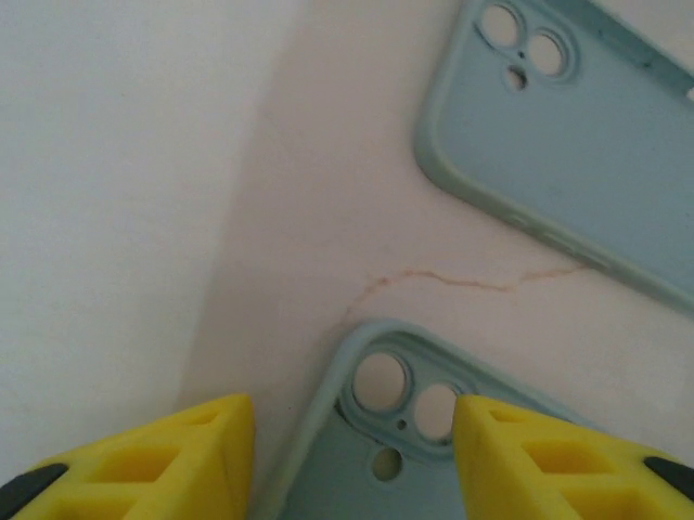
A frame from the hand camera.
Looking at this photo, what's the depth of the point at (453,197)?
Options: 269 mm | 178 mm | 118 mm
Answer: 118 mm
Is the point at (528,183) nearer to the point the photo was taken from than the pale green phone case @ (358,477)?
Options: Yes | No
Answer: No
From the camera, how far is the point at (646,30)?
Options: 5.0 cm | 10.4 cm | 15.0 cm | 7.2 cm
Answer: 15.0 cm
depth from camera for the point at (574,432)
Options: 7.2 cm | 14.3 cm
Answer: 7.2 cm
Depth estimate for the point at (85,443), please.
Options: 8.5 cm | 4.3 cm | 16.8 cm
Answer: 8.5 cm
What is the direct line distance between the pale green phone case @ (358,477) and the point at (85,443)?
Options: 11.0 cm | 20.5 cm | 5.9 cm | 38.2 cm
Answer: 5.9 cm
